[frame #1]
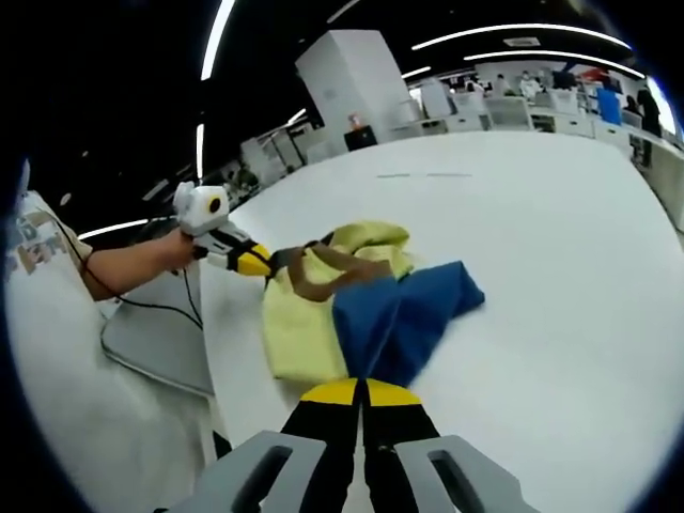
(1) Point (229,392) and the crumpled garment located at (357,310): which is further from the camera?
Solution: point (229,392)
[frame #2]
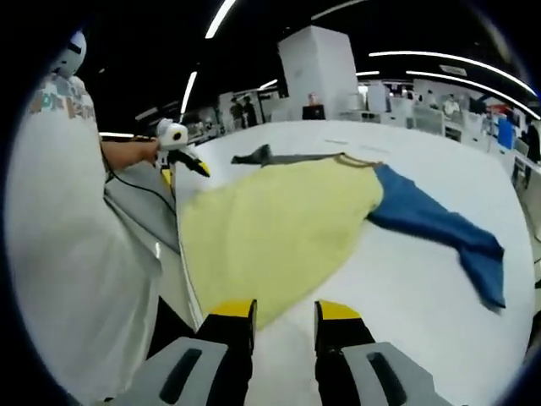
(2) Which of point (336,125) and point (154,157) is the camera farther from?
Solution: point (336,125)
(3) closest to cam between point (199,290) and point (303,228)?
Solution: point (199,290)
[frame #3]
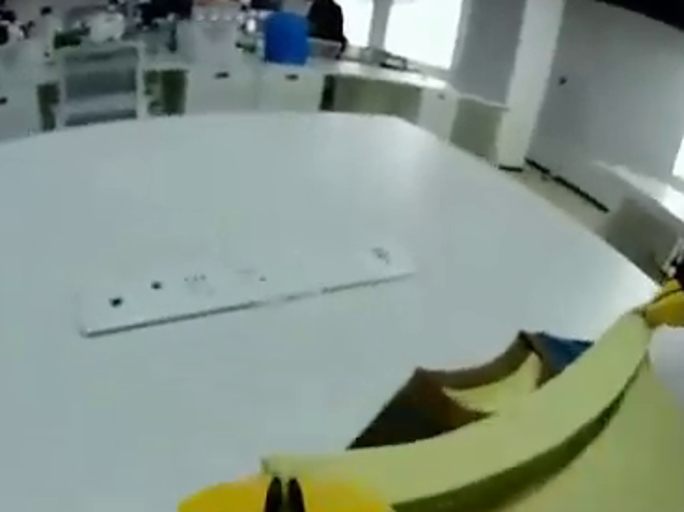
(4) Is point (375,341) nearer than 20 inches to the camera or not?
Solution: yes
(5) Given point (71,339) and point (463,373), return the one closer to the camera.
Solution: point (71,339)
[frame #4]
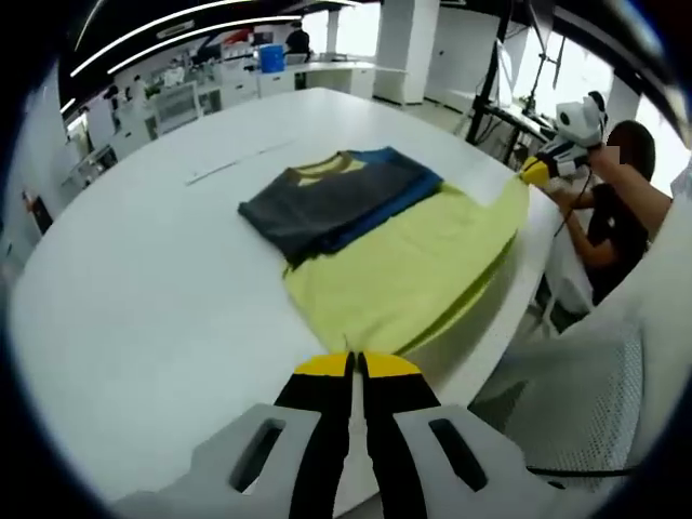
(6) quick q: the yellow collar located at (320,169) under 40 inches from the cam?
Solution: yes
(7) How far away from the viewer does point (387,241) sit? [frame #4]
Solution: approx. 11.9 inches
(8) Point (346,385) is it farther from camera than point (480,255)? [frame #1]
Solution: no
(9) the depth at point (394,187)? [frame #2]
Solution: approx. 10.5 inches
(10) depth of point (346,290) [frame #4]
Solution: approx. 9.8 inches
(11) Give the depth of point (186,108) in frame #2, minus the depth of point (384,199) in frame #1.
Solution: 158.4 inches
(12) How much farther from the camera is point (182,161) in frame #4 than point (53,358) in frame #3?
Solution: 9.6 inches
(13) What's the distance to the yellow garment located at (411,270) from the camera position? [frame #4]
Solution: approx. 10.7 inches
